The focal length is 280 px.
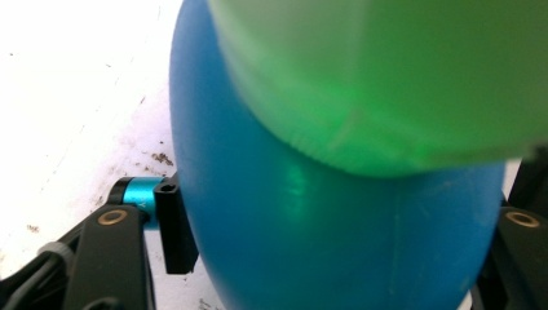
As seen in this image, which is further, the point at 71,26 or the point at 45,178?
the point at 71,26

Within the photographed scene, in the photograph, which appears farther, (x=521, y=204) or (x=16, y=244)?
(x=521, y=204)

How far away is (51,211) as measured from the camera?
0.622ft

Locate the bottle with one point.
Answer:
[335, 246]

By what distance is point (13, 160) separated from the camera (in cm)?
19.5

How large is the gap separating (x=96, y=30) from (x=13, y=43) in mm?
60

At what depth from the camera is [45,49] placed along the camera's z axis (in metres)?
0.21

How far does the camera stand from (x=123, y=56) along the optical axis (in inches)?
8.41

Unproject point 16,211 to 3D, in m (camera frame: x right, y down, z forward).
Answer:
(-0.175, 0.038, 0.188)

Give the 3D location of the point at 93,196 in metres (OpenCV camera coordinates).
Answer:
(-0.125, 0.029, 0.193)

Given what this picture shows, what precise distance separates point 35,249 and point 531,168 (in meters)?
0.37

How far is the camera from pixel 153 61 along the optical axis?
0.21 m

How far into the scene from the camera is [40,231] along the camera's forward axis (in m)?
0.19

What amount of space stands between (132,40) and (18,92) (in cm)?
8.9

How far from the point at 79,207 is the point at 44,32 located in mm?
138

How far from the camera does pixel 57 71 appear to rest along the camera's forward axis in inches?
8.20

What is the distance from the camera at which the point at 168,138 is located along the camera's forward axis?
0.668 ft

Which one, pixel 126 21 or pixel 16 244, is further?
pixel 126 21
